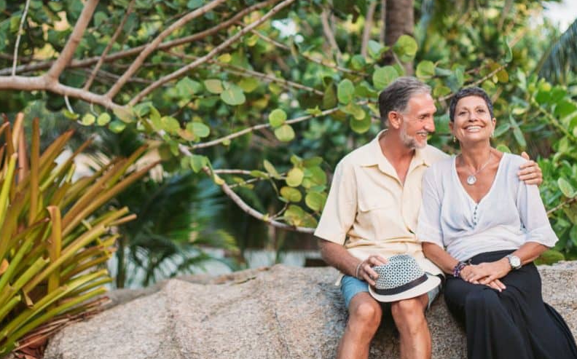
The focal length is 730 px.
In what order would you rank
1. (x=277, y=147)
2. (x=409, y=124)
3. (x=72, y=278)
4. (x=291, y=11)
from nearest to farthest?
(x=409, y=124) → (x=72, y=278) → (x=291, y=11) → (x=277, y=147)

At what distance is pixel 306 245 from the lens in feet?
36.4

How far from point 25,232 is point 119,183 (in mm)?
694

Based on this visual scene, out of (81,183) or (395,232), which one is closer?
(395,232)

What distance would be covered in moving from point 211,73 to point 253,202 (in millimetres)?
3361

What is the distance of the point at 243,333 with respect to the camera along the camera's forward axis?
12.5ft

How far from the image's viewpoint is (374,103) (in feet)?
15.5

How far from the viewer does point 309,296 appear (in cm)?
394

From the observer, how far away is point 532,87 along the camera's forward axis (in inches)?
202

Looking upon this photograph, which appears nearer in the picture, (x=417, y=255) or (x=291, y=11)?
(x=417, y=255)

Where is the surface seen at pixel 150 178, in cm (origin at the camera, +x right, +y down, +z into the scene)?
(-140, -2, 748)

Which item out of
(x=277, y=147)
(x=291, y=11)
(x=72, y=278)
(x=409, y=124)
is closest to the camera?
(x=409, y=124)

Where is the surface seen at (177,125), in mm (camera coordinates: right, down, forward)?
(-688, -335, 4569)

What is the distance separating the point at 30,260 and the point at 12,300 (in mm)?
273

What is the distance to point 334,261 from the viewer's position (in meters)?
3.59

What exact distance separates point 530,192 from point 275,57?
210 inches

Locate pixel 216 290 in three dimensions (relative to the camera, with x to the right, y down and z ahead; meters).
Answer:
(-0.43, 0.66, 4.40)

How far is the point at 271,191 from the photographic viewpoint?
8.86 m

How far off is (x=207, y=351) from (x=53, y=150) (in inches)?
60.3

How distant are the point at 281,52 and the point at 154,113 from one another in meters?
2.69

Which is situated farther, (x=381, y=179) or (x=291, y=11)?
(x=291, y=11)

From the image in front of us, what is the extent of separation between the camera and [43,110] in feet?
35.5

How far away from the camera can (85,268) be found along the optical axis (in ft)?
14.3
